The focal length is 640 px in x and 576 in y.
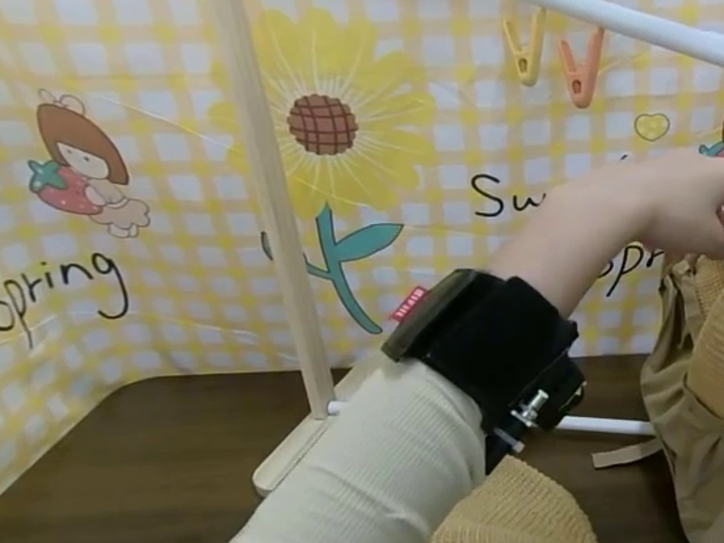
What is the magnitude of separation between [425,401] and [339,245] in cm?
41.9

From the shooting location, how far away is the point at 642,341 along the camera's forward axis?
66.8 centimetres

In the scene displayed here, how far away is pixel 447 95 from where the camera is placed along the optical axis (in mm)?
542

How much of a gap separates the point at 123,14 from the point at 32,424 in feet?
1.359

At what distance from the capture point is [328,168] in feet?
1.953

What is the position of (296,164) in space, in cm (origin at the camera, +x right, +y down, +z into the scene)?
(-5.4, -10.4, 59.4)

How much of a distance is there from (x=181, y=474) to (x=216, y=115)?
0.358m

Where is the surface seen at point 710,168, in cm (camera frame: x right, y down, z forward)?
(16.7, -5.7, 28.2)

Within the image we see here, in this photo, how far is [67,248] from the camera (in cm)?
73.0

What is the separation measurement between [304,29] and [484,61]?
14.3 centimetres

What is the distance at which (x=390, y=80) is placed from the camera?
543 millimetres

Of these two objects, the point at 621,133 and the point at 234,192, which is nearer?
the point at 621,133

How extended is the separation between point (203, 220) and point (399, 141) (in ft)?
0.664

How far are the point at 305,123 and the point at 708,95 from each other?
14.04 inches

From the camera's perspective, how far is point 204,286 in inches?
27.99

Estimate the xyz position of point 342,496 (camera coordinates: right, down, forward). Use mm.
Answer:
(-6, 84, 226)

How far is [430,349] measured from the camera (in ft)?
0.795

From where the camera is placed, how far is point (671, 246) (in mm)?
284

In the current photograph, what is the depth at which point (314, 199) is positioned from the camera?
61.0cm

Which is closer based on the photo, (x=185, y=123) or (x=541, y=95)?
(x=541, y=95)
